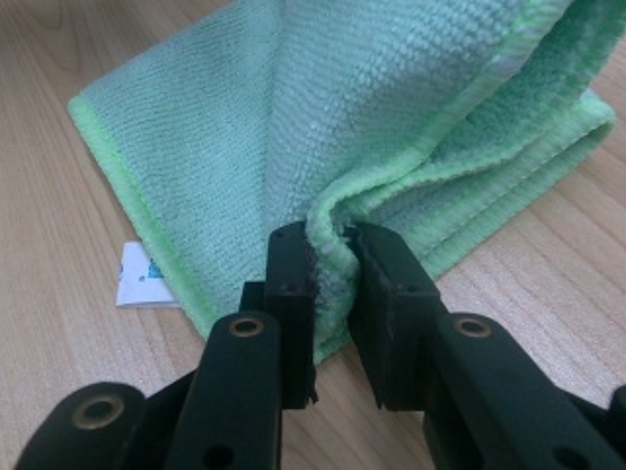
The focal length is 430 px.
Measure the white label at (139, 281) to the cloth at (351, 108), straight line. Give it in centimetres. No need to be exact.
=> 9 centimetres
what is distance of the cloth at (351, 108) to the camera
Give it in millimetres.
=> 86 millimetres
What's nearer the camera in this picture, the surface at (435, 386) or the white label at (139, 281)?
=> The surface at (435, 386)
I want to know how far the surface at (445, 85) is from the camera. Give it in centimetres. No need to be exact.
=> 8 centimetres
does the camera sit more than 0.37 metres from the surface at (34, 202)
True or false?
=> False
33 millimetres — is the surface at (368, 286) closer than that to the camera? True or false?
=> False
